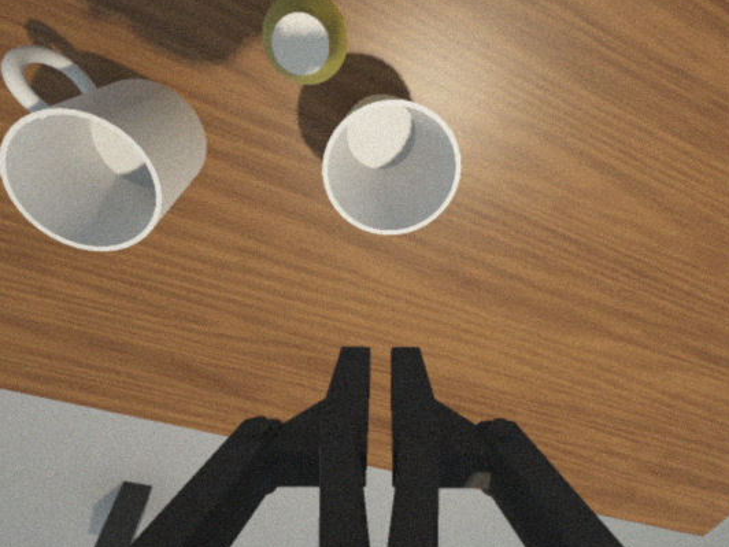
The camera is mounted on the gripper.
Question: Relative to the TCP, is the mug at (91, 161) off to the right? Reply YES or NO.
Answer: NO

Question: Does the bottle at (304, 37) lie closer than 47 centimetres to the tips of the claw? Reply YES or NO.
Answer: YES

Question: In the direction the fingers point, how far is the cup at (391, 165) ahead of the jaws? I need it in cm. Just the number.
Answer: 30.2

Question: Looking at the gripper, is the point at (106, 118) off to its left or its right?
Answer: left

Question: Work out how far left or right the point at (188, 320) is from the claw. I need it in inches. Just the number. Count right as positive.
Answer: -7.7

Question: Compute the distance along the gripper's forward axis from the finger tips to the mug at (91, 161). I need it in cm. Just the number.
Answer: 26.7

